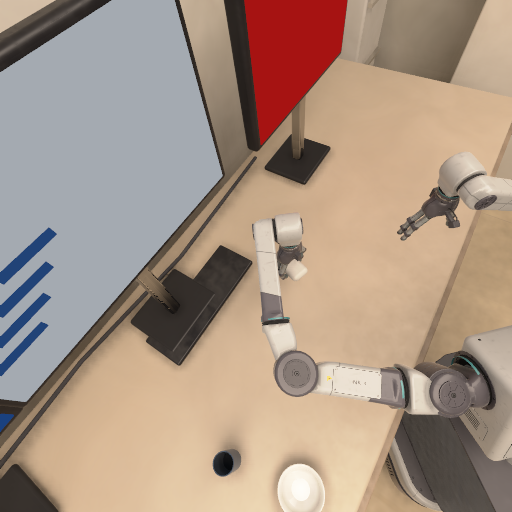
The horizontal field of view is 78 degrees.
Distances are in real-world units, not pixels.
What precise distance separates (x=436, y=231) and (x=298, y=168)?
0.627 m

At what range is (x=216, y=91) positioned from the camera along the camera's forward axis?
1661 millimetres

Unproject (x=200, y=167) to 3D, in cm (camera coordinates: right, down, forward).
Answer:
(-15.7, -25.0, 88.3)

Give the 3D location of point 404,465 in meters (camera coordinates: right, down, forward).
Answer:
(0.597, 0.842, 1.258)

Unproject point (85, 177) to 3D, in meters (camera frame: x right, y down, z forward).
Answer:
(-0.325, -0.150, 0.597)

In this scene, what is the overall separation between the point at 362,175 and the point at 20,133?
1.253 meters

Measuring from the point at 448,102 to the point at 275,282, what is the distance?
1467mm

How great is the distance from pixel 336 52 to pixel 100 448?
1650 mm

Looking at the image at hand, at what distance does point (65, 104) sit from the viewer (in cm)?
51.1

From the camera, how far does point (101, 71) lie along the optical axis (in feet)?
1.762

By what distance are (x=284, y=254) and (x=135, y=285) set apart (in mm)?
1167

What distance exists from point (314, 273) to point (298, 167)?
1.735 ft

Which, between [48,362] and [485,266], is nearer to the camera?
[48,362]

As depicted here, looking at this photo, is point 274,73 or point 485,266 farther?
point 485,266

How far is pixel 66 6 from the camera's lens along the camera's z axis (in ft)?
1.520

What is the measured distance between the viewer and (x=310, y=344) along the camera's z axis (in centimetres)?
105.6

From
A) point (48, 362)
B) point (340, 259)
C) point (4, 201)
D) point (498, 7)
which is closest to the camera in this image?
point (4, 201)

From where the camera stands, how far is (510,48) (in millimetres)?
1603

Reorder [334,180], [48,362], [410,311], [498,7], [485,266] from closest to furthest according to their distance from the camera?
[48,362] → [410,311] → [334,180] → [498,7] → [485,266]

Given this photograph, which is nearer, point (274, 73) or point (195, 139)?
point (195, 139)

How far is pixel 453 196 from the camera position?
790 mm

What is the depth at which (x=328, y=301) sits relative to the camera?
1124 mm

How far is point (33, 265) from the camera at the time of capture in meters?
0.585
